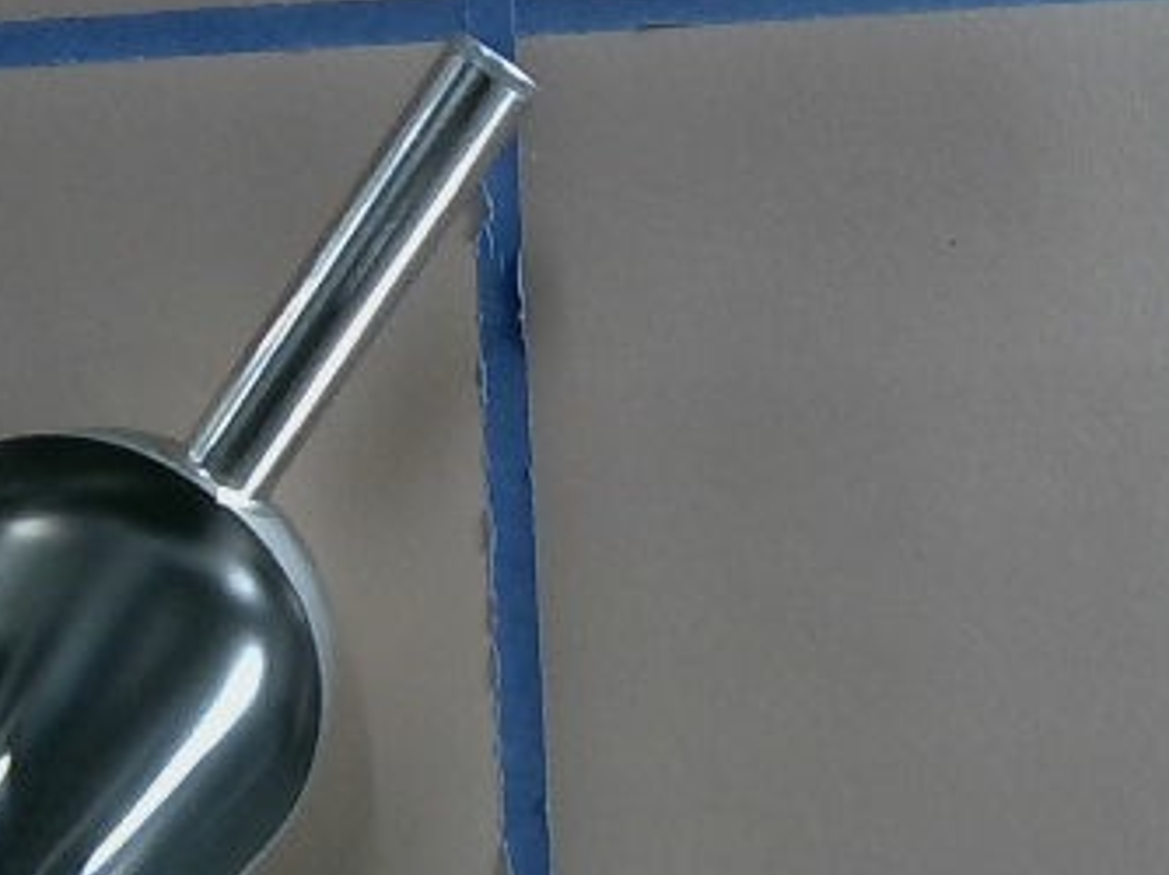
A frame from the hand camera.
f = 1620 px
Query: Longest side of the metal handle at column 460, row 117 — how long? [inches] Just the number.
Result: 3.7
